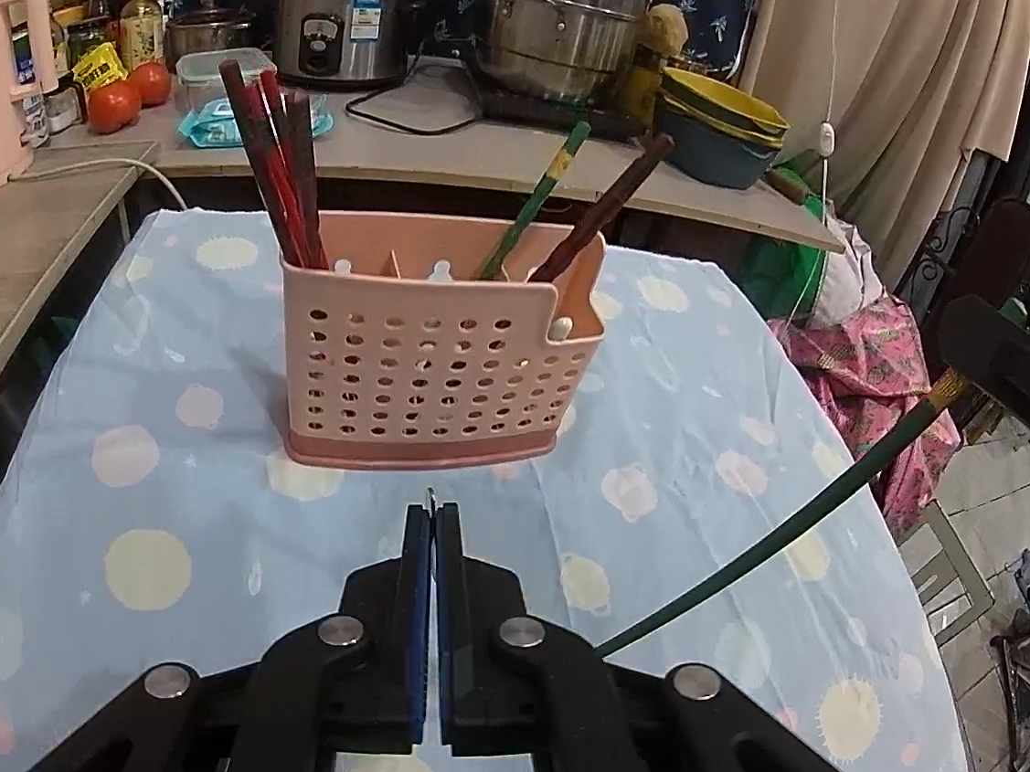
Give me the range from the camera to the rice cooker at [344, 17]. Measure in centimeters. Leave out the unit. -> 74.8
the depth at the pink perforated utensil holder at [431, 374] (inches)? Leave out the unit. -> 12.0
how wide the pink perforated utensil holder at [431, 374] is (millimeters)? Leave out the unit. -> 177
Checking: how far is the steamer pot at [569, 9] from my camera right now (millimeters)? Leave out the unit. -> 685
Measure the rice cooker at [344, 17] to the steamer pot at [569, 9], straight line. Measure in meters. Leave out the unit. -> 0.347
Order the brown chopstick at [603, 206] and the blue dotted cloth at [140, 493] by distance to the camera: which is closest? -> brown chopstick
